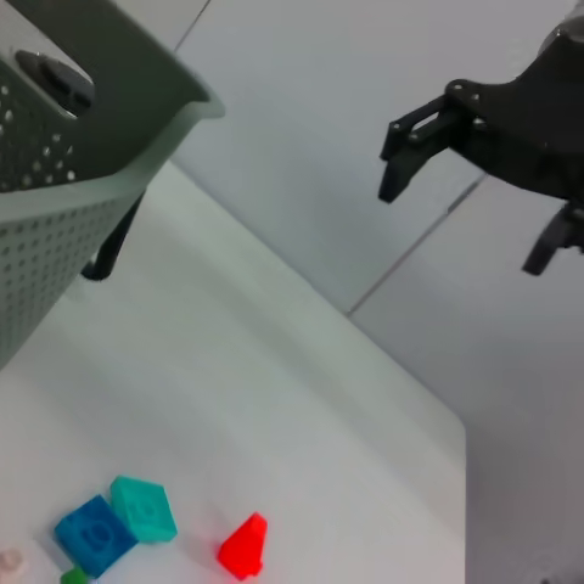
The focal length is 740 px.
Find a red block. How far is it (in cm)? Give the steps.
Position in the image: (239, 556)
Opposite edges: (235, 533), (260, 558)
Span in the image = sqrt((260 - 235)^2 + (558 - 533)^2) = 35 px
Actual span ≈ 1.9 cm
Distance from the camera = focal length * actual span / span in the image = 740 * 1.9 / 35 = 40.2 cm
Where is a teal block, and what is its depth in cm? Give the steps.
Position in the image: (139, 501)
Opposite edges: (132, 478), (152, 542)
Span in the image = sqrt((152 - 132)^2 + (542 - 478)^2) = 67 px
Actual span ≈ 3.6 cm
Distance from the camera = focal length * actual span / span in the image = 740 * 3.6 / 67 = 39.8 cm
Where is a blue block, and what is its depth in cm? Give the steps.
Position in the image: (93, 535)
Opposite edges: (74, 511), (114, 561)
Span in the image = sqrt((114 - 74)^2 + (561 - 511)^2) = 64 px
Actual span ≈ 3.0 cm
Distance from the camera = focal length * actual span / span in the image = 740 * 3.0 / 64 = 34.7 cm
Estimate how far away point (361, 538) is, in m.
0.536
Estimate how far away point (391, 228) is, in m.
0.899
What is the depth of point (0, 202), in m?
0.218
